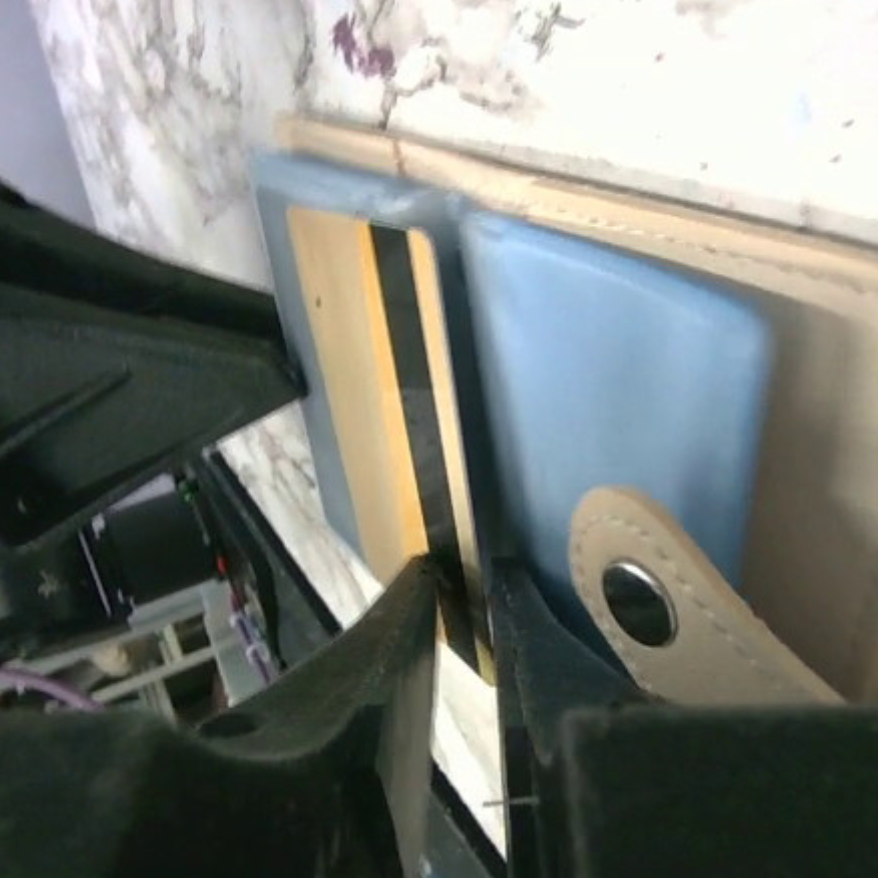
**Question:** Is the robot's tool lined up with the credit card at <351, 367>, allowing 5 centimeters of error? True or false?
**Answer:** True.

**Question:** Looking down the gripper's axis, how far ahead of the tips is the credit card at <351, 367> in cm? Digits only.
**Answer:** 3.0

